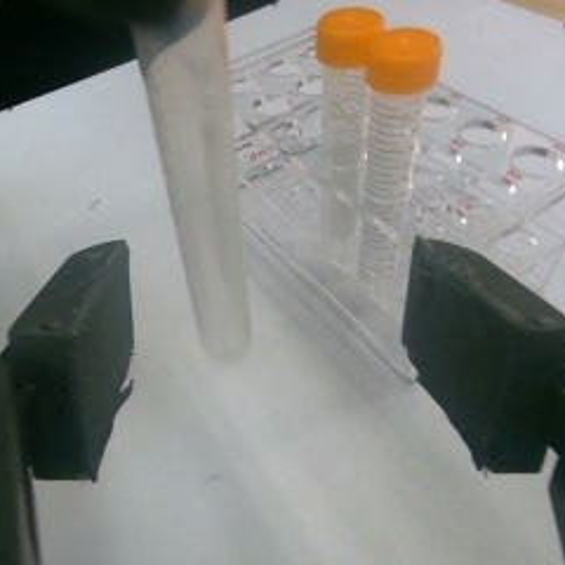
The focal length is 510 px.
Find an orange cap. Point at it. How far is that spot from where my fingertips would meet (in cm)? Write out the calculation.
Where the fingertips would meet: at (273, 312), depth ≈ 11.2 cm
Orange cap: at (349, 29), depth ≈ 15.1 cm
Forward = object depth - fingertip depth = 15.1 - 11.2 = 3.9 cm
Right of the fingertips ≈ 2.6 cm
Down from the fingertips ≈ -8.2 cm
Straight-line distance = sqrt(forward^2 + right^2 + down^2) = sqrt(3.9^2 + 2.6^2 + (-8.2)^2) = 9.4 cm
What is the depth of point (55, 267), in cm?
27.5
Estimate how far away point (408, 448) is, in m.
0.191
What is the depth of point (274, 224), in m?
0.271
